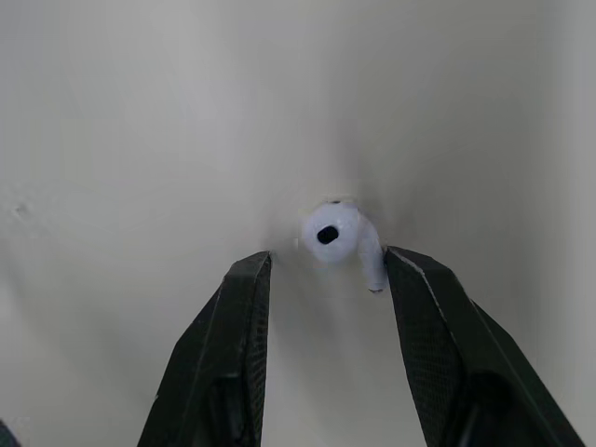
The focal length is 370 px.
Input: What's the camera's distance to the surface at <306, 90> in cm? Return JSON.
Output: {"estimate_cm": 8.7}
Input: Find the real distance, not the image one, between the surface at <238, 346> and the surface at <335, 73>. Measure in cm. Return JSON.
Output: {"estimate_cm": 6.4}
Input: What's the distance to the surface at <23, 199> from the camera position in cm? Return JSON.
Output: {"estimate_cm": 10.7}
